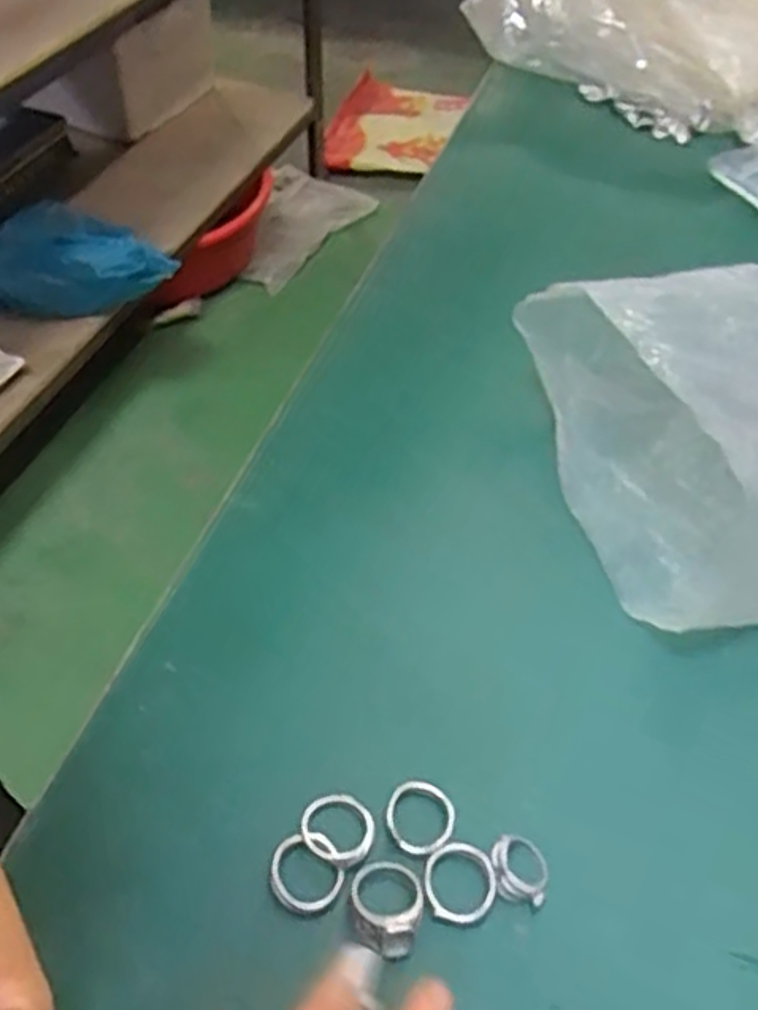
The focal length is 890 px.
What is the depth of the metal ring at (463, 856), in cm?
27.1
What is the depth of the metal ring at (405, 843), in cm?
28.4
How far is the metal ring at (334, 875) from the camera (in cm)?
27.2
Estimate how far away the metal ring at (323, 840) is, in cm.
28.3
